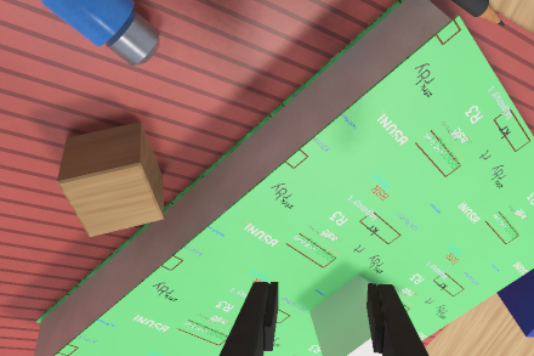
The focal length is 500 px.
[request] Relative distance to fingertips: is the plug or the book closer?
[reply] The book
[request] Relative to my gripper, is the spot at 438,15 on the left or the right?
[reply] Right
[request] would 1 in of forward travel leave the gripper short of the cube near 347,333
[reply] Yep
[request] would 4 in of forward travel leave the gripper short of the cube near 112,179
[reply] Nope
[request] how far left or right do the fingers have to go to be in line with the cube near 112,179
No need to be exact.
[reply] 3 in to the left
